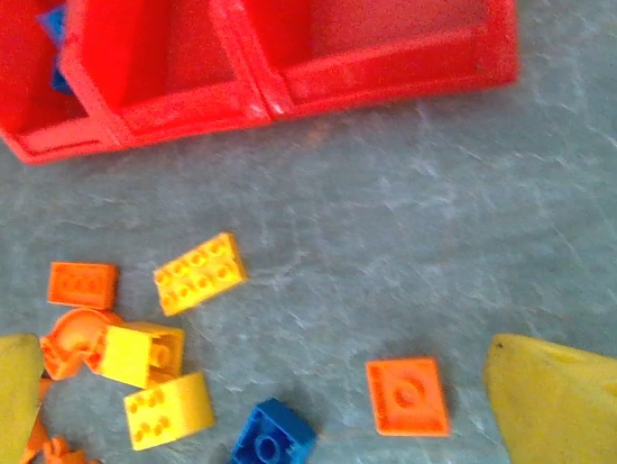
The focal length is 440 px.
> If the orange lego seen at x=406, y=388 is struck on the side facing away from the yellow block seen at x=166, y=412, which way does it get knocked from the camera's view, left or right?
left
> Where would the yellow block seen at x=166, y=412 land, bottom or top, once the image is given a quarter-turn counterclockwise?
bottom
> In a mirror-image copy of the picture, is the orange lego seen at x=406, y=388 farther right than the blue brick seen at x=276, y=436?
no
